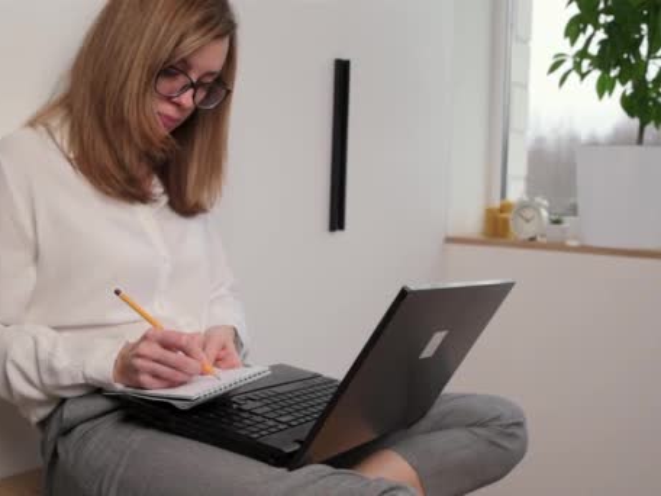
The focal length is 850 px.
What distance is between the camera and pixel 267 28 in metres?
1.72

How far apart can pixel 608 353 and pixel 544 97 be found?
827mm

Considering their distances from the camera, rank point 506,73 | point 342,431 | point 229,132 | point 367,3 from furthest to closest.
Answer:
point 506,73 → point 367,3 → point 229,132 → point 342,431

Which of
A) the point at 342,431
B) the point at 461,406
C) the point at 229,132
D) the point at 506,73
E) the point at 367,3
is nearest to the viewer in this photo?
the point at 342,431

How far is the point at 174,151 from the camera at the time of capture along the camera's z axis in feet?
4.69

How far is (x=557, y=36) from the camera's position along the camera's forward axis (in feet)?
8.10

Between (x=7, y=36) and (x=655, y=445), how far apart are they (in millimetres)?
1645

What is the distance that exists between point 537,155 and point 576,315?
1.99ft

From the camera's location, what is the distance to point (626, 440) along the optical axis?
2.04 m

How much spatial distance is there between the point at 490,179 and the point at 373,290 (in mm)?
664

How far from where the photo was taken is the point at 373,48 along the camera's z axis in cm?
202

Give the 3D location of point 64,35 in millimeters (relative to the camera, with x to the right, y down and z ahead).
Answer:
(-428, -342, 1389)

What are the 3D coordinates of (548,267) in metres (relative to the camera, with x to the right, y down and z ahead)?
(0.56, 0.05, 2.15)

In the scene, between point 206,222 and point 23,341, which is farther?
point 206,222

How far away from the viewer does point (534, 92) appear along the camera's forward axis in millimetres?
2519

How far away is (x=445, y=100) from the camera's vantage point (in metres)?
2.33

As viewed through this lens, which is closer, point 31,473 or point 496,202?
point 31,473

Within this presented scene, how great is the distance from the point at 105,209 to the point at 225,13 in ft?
1.17

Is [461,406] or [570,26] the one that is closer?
[461,406]

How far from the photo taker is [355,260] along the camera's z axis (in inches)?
79.9

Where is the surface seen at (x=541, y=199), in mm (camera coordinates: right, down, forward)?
(593, -136, 2375)

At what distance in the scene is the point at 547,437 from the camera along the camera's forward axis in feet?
7.12

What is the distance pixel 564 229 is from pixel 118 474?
1536 millimetres
